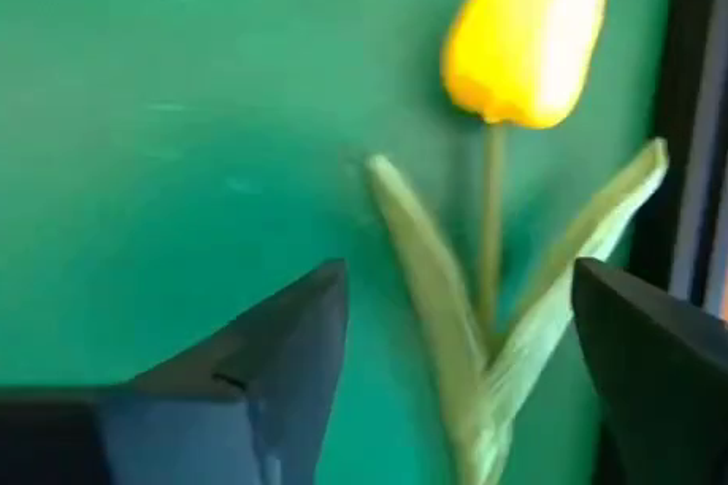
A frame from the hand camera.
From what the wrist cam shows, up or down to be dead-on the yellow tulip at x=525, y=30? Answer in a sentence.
To point right at the yellow tulip at x=525, y=30, the image-frame shift for the gripper is up.

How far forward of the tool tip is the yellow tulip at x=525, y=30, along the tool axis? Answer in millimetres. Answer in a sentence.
Only counting the approach direction, the yellow tulip at x=525, y=30 is forward of the fingertip plane by 27mm.

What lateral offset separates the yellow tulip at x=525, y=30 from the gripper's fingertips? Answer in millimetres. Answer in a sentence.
The left-right offset of the yellow tulip at x=525, y=30 with respect to the end effector is 15mm to the right.

